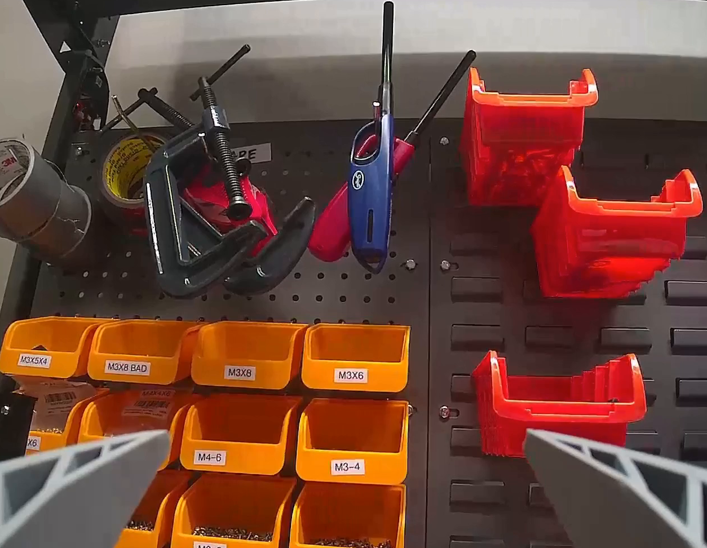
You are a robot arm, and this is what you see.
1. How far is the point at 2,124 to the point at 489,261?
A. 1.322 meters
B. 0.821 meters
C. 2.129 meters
B
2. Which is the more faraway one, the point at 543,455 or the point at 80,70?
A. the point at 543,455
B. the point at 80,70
B
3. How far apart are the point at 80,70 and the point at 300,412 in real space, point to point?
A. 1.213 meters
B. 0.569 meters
B
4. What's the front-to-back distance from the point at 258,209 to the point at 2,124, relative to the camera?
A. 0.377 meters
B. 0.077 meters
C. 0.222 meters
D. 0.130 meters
A
